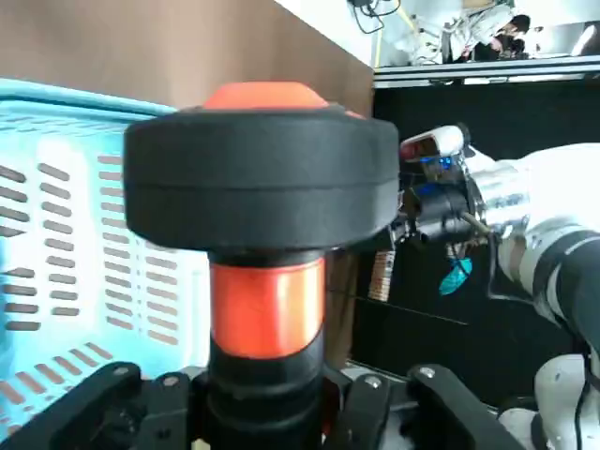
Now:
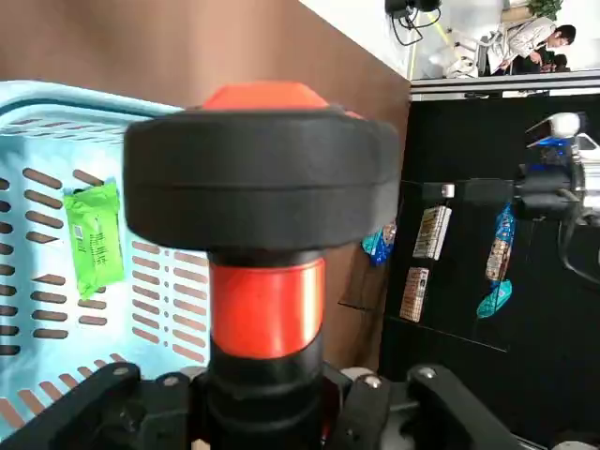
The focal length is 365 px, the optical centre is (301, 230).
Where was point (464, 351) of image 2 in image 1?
[430, 327]
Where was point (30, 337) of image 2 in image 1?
[3, 330]
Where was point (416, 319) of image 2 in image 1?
[384, 298]
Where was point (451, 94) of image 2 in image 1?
[415, 81]
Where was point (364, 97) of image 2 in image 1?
[328, 85]
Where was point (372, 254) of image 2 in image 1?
hidden
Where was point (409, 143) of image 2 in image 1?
hidden
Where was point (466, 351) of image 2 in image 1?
[432, 327]
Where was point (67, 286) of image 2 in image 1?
[37, 278]
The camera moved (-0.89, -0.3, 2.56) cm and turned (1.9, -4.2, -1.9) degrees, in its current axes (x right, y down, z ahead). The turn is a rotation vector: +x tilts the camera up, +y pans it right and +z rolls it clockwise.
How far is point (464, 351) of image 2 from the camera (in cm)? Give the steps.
Match in image 1: (430, 327)
Lens distortion: small
With the camera's turn undone = (430, 327) rotated by (-1.9, 4.2, 1.9) degrees = (459, 348)
Shift in x = 459 - 464 = -5 px, too small to triangulate
Estimated depth ≈ 123.1 cm
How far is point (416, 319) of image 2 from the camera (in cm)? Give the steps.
Match in image 1: (384, 298)
Lens distortion: small
With the camera's turn undone = (384, 298) rotated by (-1.9, 4.2, 1.9) degrees = (411, 315)
Shift in x = 411 - 416 = -5 px, too small to triangulate
Estimated depth ≈ 105.4 cm
